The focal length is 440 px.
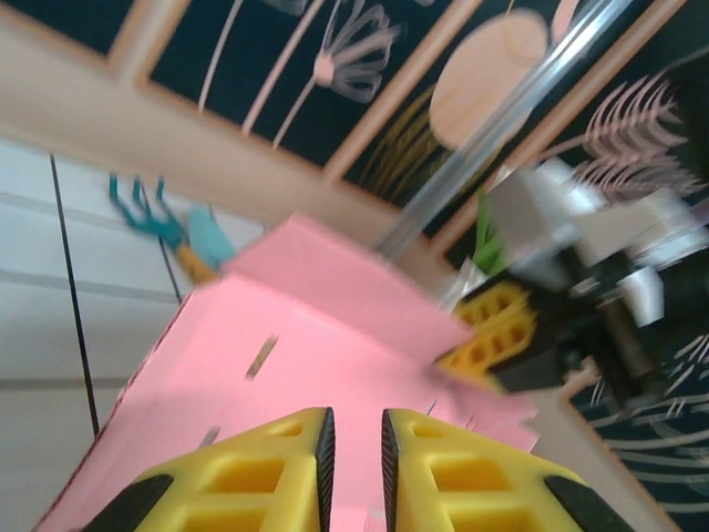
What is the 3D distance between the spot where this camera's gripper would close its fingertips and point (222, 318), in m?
0.091

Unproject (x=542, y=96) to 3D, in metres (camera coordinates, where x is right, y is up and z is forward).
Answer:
(0.359, 0.325, 0.824)

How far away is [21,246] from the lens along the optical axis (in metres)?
0.362

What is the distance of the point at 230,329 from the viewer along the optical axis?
171mm

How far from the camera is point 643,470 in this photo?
624mm

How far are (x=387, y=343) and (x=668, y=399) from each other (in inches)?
23.92

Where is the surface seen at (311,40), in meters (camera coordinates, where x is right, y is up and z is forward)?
(-0.053, 0.300, 0.573)

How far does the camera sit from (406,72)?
2.243ft

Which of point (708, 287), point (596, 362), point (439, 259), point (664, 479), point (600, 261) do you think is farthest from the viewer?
point (439, 259)

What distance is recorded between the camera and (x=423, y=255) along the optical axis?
92.8cm

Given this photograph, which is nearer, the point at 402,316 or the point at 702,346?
the point at 402,316

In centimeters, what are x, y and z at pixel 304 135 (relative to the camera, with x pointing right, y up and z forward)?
(-7.4, 20.4, 67.3)

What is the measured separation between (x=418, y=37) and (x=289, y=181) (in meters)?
0.293

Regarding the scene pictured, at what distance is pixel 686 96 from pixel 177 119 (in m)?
0.532

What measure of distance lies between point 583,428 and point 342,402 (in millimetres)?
599

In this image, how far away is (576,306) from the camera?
20.2cm

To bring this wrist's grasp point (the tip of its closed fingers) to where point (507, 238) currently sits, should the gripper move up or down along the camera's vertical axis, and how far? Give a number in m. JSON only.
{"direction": "up", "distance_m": 0.046}

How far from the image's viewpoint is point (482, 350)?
23.5 centimetres

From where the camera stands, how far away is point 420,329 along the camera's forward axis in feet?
0.725

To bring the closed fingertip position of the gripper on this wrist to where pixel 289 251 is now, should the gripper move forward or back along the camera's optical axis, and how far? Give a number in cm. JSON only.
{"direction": "forward", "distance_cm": 6.5}

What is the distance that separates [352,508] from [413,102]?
2.091ft

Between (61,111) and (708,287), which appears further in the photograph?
(61,111)

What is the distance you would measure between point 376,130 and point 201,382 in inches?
25.16

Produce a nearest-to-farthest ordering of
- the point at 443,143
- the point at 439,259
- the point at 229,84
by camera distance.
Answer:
the point at 229,84
the point at 443,143
the point at 439,259

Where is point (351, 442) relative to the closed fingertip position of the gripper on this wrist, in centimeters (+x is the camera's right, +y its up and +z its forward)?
(-0.2, -6.7, 15.9)

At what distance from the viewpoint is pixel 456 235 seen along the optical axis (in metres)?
0.890

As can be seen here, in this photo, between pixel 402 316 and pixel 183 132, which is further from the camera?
pixel 183 132
